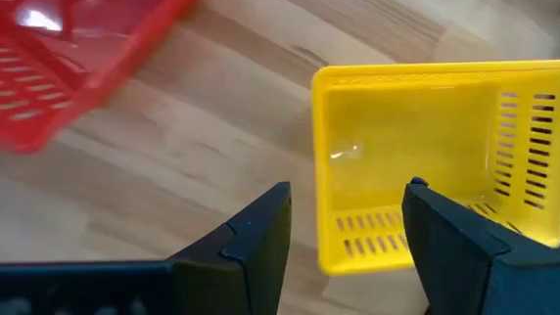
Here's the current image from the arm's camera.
(1) Is the gripper lined up with the yellow basket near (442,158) to within 1.5 in? Answer yes or no.
Solution: No
(2) What's the forward offset of the yellow basket from the fingertips along the tool axis? A rough figure will do.
Solution: 5 in
